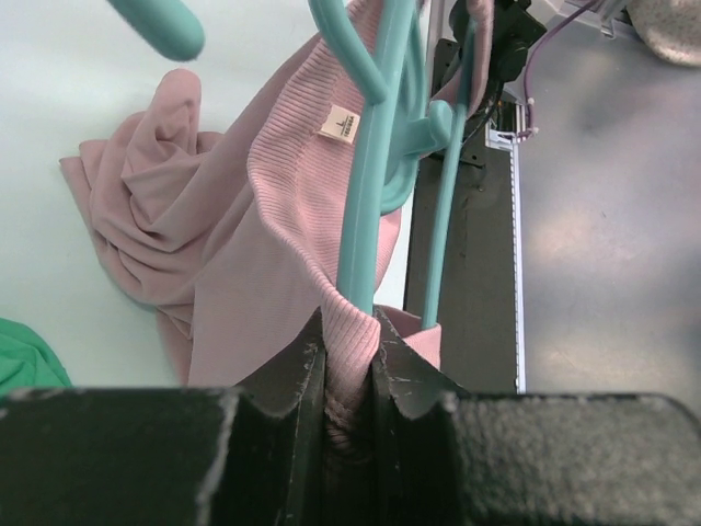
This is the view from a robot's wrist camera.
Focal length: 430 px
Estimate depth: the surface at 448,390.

About 0.079 m from the camera.

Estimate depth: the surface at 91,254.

About 0.372 m from the camera.

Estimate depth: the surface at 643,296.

About 0.489 m from the camera.

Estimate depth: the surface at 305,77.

About 0.140 m from the camera.

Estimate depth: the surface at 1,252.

About 0.355 m from the camera.

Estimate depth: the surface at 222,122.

About 0.455 m from the camera.

